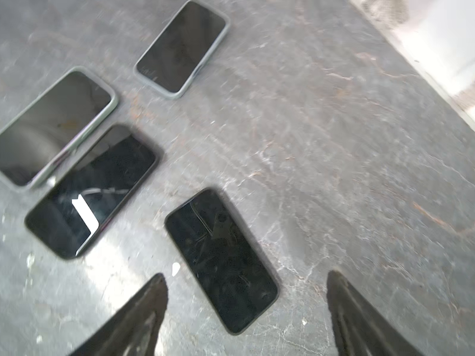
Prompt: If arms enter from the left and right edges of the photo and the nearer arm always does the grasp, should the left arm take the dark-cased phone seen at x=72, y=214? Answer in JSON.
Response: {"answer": "yes"}

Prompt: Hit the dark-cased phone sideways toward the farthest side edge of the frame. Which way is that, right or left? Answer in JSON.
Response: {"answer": "right"}

